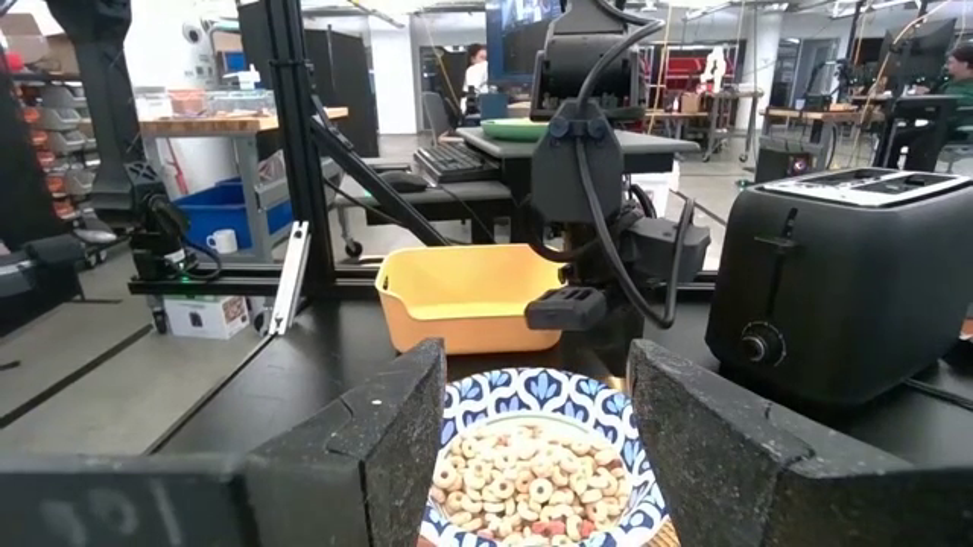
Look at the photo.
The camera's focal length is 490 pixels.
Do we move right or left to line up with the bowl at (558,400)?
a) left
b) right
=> b)
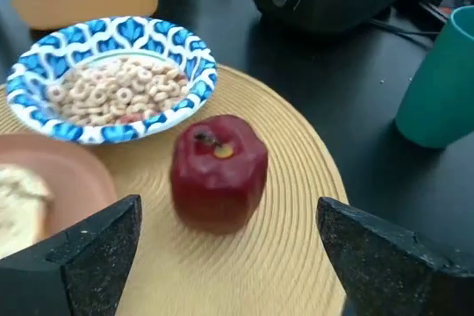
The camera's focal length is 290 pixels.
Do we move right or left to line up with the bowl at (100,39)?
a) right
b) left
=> b)
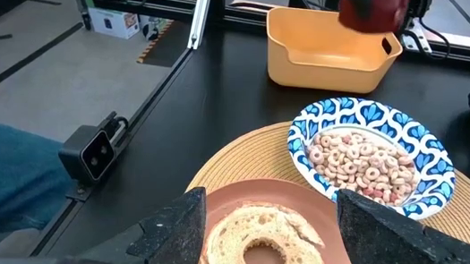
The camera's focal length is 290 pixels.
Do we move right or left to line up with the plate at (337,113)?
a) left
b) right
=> b)
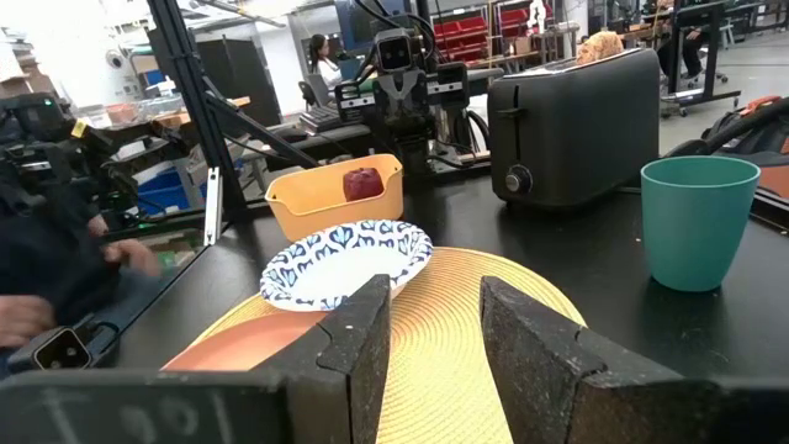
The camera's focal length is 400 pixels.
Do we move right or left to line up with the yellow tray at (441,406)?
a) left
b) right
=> b)
